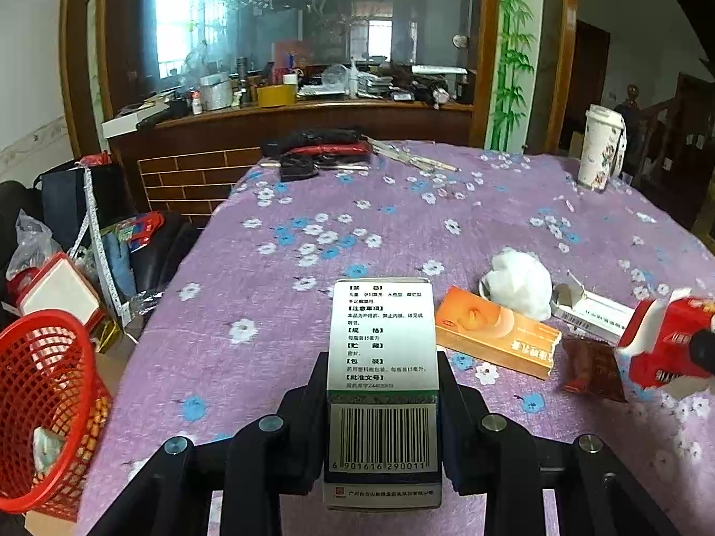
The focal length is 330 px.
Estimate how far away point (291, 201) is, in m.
0.44
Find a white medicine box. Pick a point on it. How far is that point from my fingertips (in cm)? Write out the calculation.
Where the fingertips would meet: at (382, 361), depth ~ 13.1 cm
White medicine box: at (383, 348), depth ~ 10.0 cm
Ahead = object depth - fingertip depth = 10.0 - 13.1 = -3.1 cm
Right of the fingertips ~ 0.0 cm
Down from the fingertips ~ -1.2 cm
Straight-line distance = sqrt(ahead**2 + right**2 + down**2) = sqrt((-3.1)**2 + 0.0**2 + (-1.2)**2) = 3.3 cm
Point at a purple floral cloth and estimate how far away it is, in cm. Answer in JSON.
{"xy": [384, 221], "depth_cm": 40.7}
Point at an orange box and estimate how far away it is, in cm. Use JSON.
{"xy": [496, 329], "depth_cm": 23.5}
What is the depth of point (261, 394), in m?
0.21
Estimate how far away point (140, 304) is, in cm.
62.3
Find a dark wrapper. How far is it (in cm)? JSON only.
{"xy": [596, 369], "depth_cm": 19.7}
